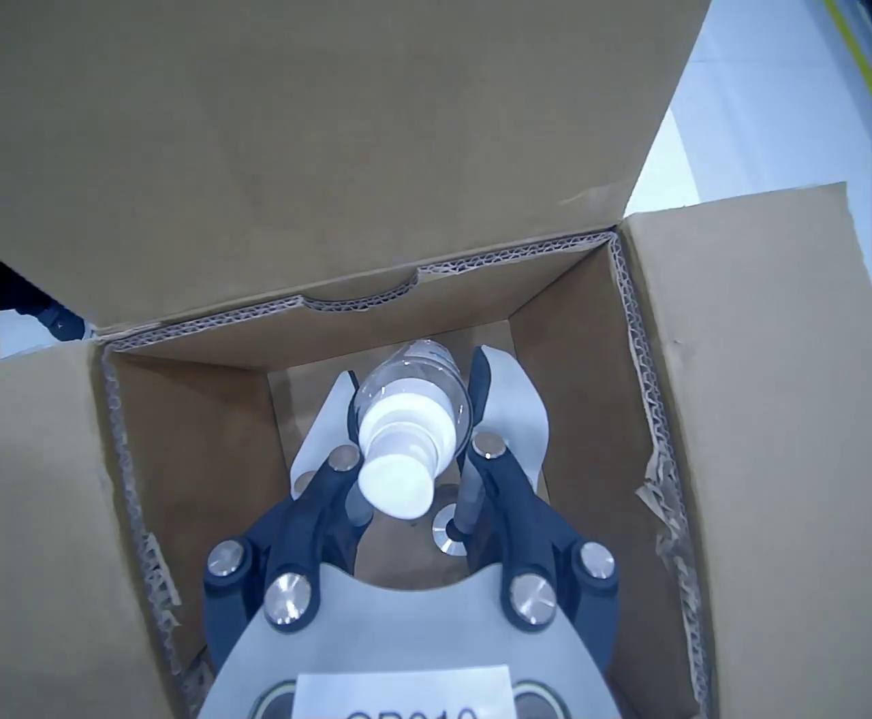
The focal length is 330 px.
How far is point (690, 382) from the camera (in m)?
0.139
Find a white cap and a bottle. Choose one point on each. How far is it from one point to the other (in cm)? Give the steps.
White cap: pixel (407, 433), depth: about 8.3 cm
Bottle: pixel (413, 403), depth: about 9.2 cm
Difference across the image: about 0.6 cm
Depth difference = 9.2 - 8.3 = 0.9 cm
Total distance = sqrt(difference across the image^2 + depth difference^2) = sqrt(0.6^2 + 0.9^2) = 1.1 cm
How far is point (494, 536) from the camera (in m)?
0.080
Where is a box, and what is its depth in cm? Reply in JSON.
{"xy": [259, 195], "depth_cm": 9.7}
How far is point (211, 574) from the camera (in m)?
0.070
